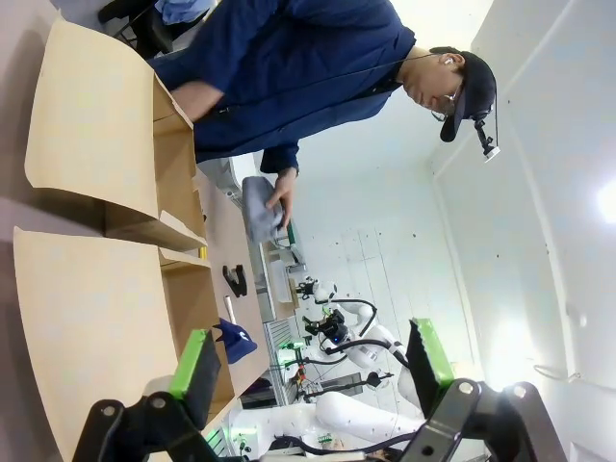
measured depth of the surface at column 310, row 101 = 78.0 cm.
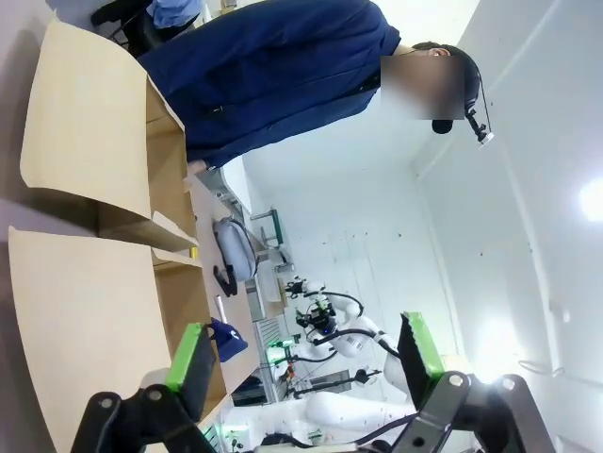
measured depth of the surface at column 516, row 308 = 211.6 cm.
